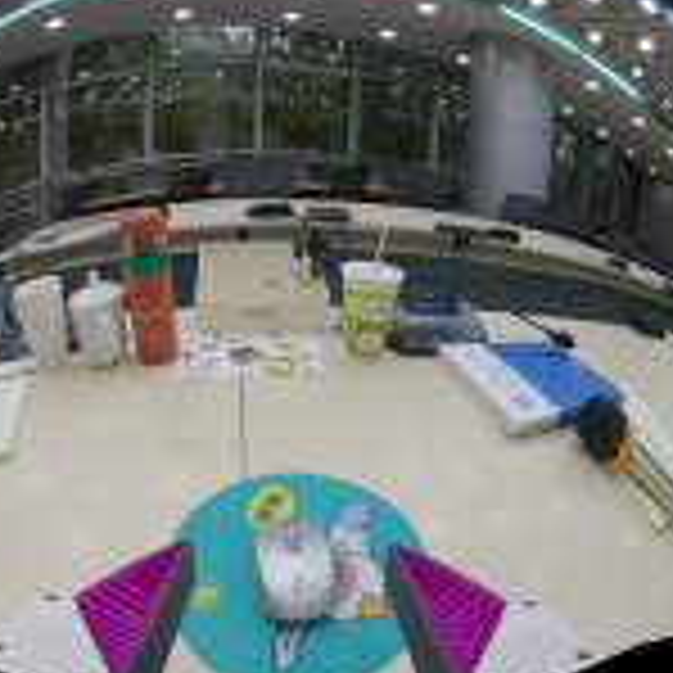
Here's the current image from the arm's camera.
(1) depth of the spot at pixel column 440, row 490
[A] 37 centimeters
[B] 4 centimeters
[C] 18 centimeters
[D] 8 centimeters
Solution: [A]
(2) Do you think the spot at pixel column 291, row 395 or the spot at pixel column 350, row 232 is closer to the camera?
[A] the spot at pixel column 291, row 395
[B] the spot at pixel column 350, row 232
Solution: [A]
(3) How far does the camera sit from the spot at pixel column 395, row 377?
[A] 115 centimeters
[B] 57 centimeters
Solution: [B]
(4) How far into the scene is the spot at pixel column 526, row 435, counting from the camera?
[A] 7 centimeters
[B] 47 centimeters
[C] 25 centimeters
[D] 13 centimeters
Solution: [B]
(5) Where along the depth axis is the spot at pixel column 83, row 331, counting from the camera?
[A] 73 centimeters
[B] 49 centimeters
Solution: [B]
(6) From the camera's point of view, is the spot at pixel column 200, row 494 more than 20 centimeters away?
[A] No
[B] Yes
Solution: [B]
